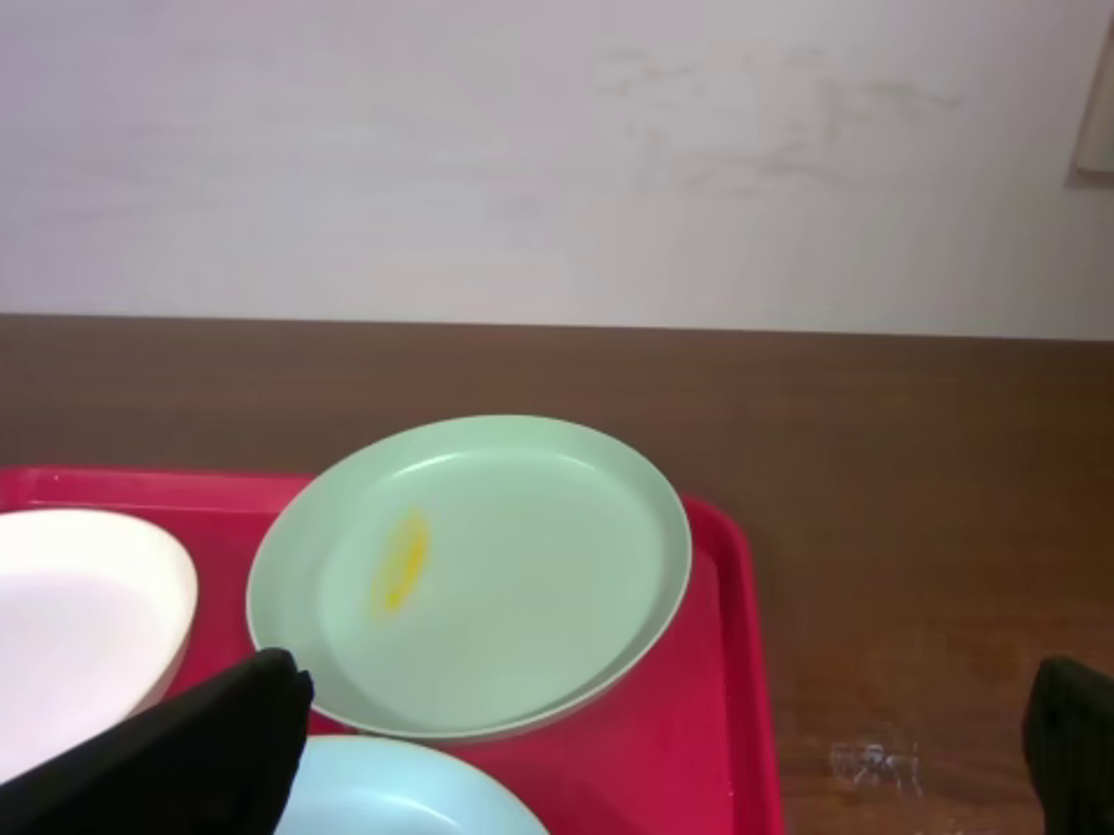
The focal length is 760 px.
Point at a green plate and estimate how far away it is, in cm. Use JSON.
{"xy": [537, 611], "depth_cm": 32.8}
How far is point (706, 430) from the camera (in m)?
0.48
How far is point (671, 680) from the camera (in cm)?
30.3
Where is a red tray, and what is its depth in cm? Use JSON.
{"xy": [655, 764], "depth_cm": 27.0}
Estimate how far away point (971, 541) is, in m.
0.39
